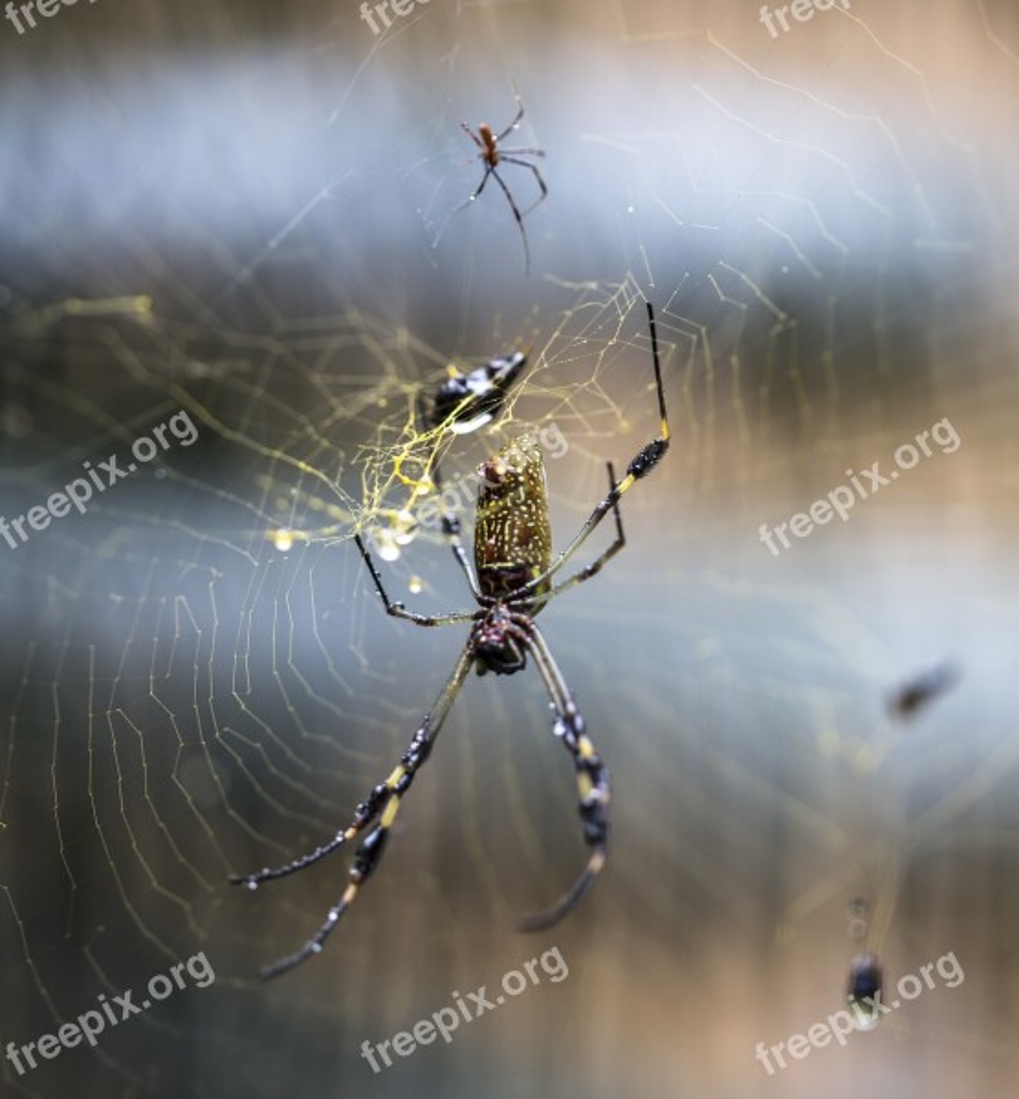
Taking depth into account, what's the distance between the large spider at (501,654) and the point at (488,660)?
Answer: approximately 0.2 cm
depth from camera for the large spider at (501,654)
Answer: approximately 20.0 cm
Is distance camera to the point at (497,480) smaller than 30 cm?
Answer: yep
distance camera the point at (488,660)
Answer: approximately 20.1 cm
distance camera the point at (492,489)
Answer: approximately 19.1 cm
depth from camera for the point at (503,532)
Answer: approximately 19.2 cm
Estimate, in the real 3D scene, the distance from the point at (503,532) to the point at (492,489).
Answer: approximately 0.6 cm
